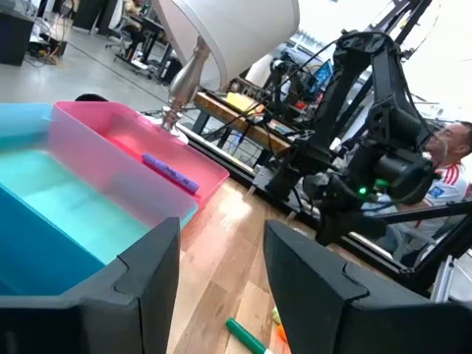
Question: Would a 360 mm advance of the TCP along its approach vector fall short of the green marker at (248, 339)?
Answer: Nope

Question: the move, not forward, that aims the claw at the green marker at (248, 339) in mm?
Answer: 40 mm to the right, 206 mm down

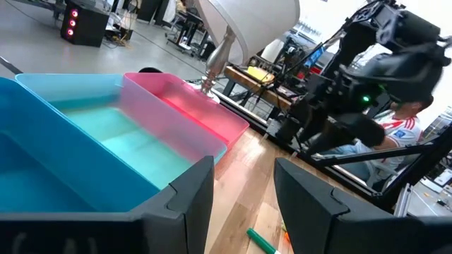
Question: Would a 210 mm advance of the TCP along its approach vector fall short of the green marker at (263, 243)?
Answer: Nope

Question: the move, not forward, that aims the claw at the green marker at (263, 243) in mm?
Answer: 40 mm to the right, 206 mm down

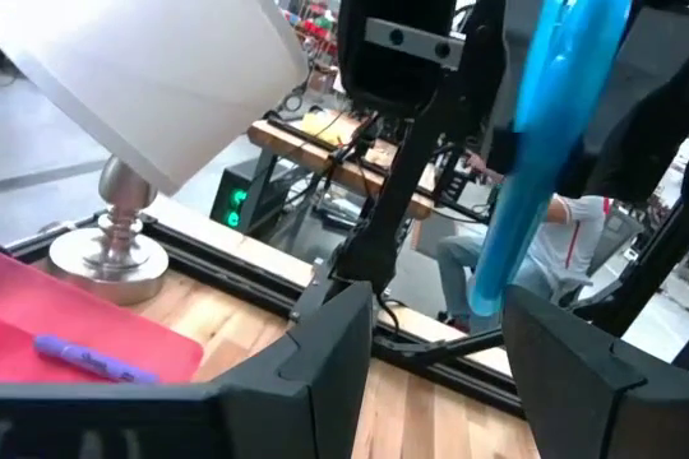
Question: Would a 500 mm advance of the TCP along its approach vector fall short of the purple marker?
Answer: Nope

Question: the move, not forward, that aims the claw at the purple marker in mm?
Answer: 329 mm to the left, 193 mm down

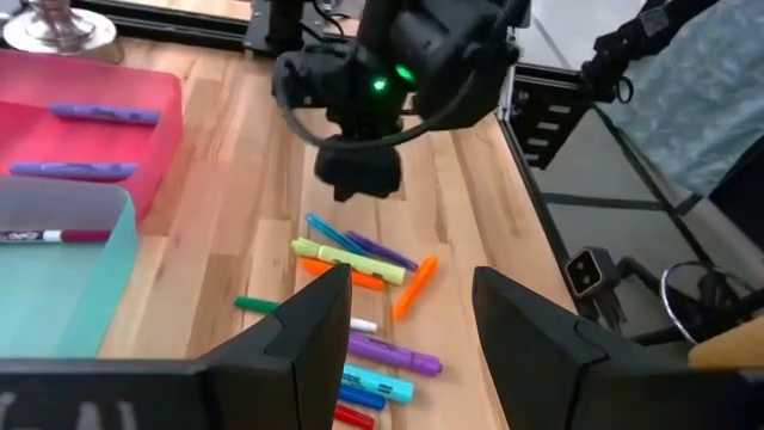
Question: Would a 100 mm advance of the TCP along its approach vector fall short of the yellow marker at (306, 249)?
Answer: Yep

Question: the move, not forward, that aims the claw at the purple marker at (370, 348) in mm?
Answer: 23 mm to the left, 175 mm down

